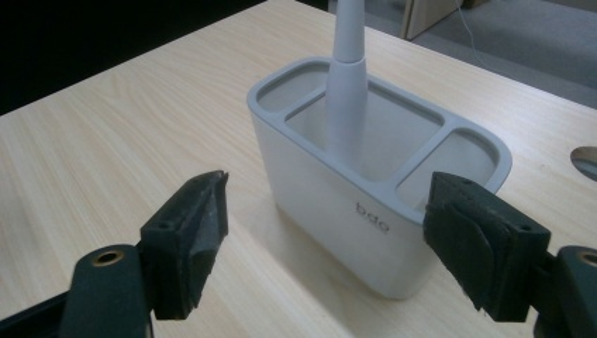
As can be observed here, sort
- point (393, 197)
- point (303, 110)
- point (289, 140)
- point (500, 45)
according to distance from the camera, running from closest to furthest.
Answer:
point (393, 197), point (289, 140), point (303, 110), point (500, 45)

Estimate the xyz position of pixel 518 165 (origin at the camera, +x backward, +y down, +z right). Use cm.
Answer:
(-28.9, -0.3, 21.0)

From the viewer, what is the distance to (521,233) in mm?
62

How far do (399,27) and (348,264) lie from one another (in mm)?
1721

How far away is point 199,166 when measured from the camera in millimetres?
308

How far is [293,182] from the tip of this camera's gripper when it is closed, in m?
0.094

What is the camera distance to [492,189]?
140 millimetres

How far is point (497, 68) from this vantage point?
138.6 cm

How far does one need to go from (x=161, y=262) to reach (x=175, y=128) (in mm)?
307

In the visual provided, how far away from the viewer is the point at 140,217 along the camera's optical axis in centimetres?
27.4

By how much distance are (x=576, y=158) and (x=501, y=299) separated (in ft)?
1.081

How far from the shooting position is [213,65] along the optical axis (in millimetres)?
422

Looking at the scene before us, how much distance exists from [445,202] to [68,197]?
33.4 cm

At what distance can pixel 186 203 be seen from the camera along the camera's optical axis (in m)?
0.076

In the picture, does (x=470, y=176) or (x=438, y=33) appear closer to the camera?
(x=470, y=176)

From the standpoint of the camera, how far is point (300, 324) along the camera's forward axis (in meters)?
0.213

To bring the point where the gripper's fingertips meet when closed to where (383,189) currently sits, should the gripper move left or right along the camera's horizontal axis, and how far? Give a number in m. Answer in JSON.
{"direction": "right", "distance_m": 0.031}

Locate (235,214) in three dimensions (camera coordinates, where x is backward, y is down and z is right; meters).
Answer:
(-0.271, 0.041, -0.055)

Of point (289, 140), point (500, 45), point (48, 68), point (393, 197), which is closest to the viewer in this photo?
point (393, 197)

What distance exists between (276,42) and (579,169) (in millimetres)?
387

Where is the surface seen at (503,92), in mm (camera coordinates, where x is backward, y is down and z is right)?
(-358, -90, 242)

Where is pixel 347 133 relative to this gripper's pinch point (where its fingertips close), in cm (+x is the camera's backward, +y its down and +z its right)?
(-6.0, -2.7, 1.9)

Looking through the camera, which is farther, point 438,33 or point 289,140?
point 438,33

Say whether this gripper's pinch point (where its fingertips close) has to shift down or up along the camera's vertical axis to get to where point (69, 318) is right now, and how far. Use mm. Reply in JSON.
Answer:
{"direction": "down", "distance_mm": 17}

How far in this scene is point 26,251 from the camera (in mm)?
259

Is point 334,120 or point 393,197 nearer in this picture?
point 393,197

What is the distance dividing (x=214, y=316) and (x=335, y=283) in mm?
91
